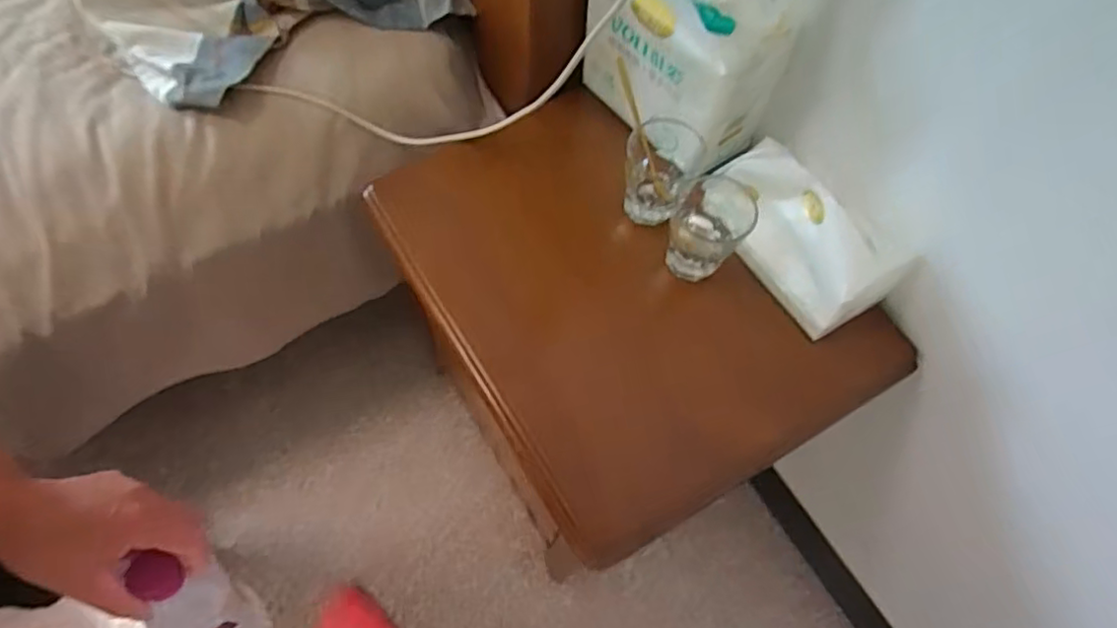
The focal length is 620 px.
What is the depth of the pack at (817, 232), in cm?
57.4
